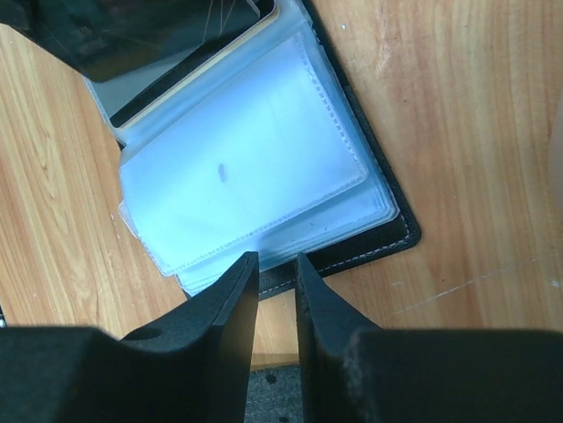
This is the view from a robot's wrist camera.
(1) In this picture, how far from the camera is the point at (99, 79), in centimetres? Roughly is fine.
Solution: Around 16 centimeters
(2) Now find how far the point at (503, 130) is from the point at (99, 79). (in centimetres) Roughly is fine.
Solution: Around 15 centimeters
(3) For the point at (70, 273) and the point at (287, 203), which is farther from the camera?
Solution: The point at (70, 273)
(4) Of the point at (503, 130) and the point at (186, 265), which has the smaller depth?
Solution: The point at (503, 130)
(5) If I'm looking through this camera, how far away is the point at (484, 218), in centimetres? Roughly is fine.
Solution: Around 12 centimeters
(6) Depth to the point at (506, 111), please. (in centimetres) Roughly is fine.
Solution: Around 12 centimeters
